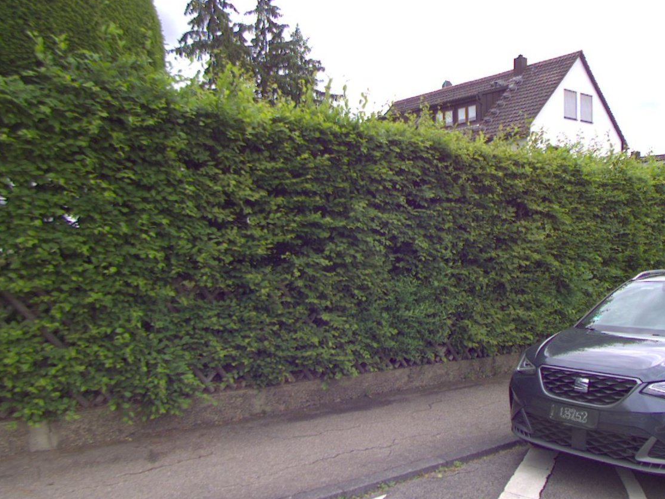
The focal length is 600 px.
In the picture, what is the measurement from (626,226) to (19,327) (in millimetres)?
8497

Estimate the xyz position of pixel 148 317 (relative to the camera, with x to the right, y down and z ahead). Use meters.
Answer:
(-1.49, 0.54, 4.96)

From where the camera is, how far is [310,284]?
19.5 feet

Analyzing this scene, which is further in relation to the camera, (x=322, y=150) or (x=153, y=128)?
(x=322, y=150)

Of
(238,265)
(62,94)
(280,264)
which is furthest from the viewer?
(280,264)

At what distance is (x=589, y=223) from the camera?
28.0 ft

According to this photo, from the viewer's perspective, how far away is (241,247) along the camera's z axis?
5303mm

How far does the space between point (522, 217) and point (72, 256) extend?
5479mm

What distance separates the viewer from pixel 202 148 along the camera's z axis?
5.08 m

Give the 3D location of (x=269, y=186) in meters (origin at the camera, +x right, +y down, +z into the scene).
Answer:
(-0.60, -0.59, 5.93)

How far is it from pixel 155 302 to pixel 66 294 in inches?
26.7

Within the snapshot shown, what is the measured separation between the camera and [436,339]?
7.02m

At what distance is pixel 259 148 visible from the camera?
5.73 m

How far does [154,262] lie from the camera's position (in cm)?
495

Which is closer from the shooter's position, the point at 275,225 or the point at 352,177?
the point at 275,225

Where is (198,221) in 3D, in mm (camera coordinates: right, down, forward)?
(-1121, -229, 5145)

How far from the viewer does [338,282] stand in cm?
613

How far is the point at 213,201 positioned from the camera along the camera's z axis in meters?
5.38

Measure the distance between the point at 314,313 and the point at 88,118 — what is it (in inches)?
108

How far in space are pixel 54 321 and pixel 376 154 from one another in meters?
3.32

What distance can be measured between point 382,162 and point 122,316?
115 inches

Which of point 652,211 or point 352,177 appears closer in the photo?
point 352,177

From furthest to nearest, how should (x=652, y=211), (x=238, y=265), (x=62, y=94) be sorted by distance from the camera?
(x=652, y=211) > (x=238, y=265) > (x=62, y=94)
